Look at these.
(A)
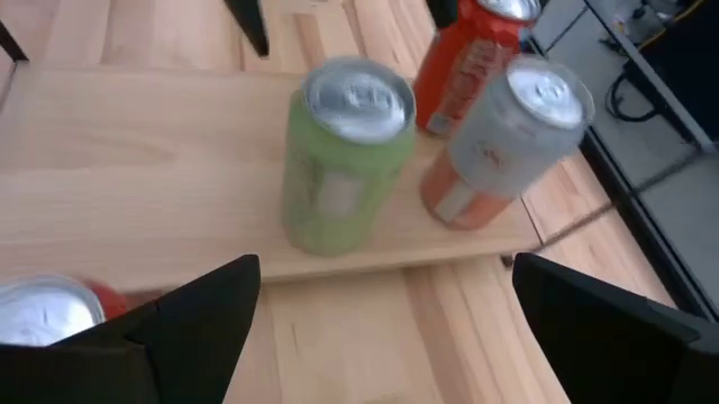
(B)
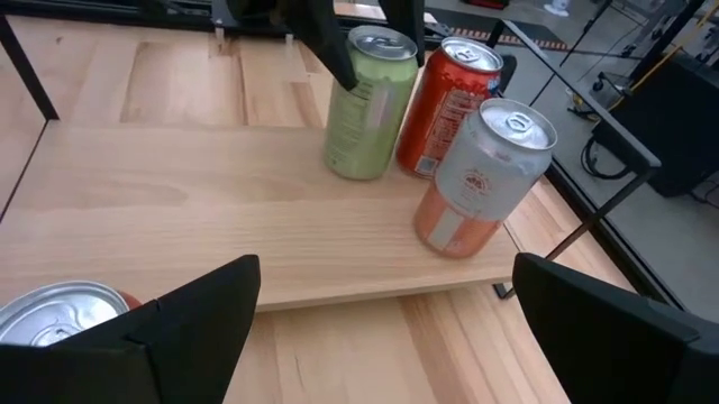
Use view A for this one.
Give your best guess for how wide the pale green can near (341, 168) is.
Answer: 0.065 m
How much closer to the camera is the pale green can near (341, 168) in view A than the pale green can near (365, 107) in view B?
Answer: 0.107 m
